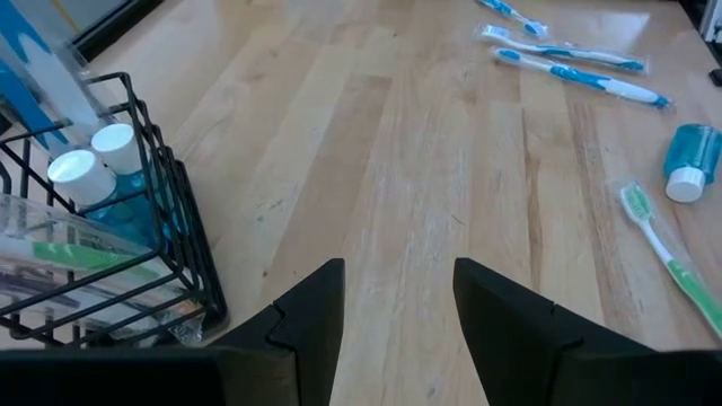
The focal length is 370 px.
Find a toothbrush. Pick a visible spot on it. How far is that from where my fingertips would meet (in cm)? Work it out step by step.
Where the fingertips would meet: pixel (397, 270), depth ≈ 11.0 cm
Toothbrush: pixel (605, 84), depth ≈ 39.1 cm
Forward = object depth - fingertip depth = 39.1 - 11.0 = 28.1 cm
Right of the fingertips ≈ 25.1 cm
Down from the fingertips ≈ -15.2 cm
Distance = sqrt(forward^2 + right^2 + down^2) = sqrt(28.1^2 + 25.1^2 + (-15.2)^2) = 40.6 cm
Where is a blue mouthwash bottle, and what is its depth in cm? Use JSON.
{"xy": [84, 179], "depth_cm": 18.2}
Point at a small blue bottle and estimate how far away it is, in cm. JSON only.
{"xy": [695, 146], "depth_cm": 31.6}
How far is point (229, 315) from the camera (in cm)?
24.2
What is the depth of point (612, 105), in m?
0.38
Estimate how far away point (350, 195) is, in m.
0.31
